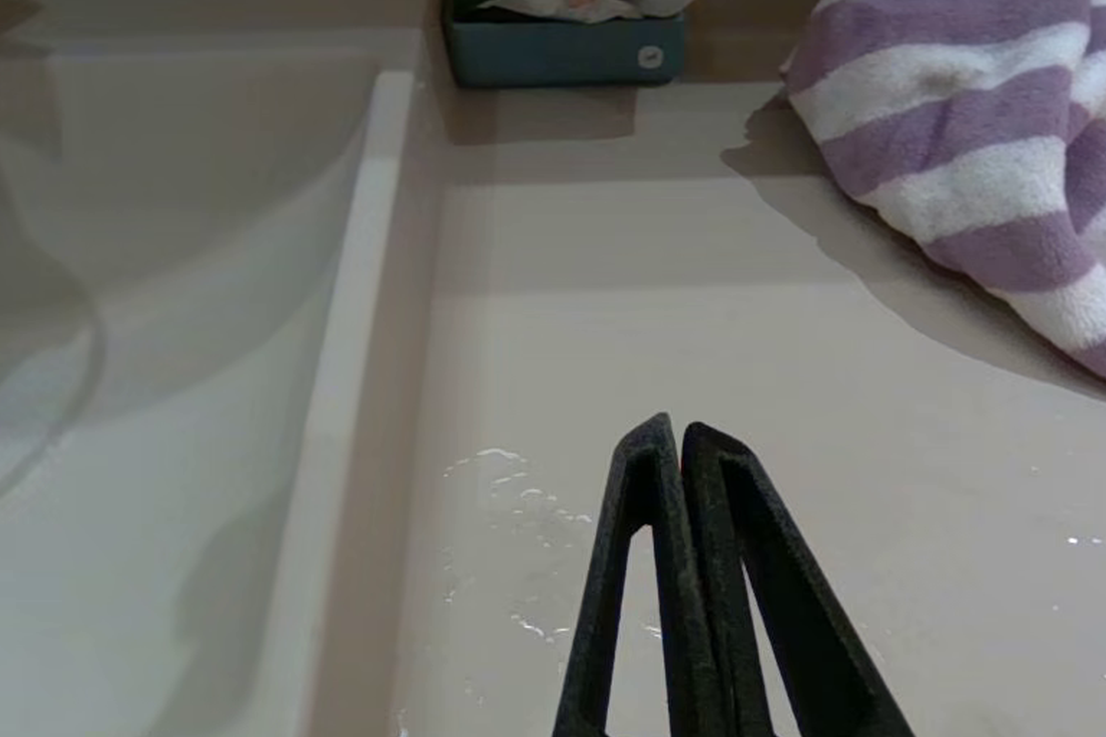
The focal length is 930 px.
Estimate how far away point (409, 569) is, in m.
0.297
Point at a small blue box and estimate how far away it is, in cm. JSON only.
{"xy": [509, 48], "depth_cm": 42.7}
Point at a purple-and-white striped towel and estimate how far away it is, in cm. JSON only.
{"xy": [995, 98], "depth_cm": 32.4}
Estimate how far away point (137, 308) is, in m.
0.410
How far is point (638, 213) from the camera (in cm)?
40.2
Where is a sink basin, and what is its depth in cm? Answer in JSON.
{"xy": [48, 261], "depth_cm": 41.1}
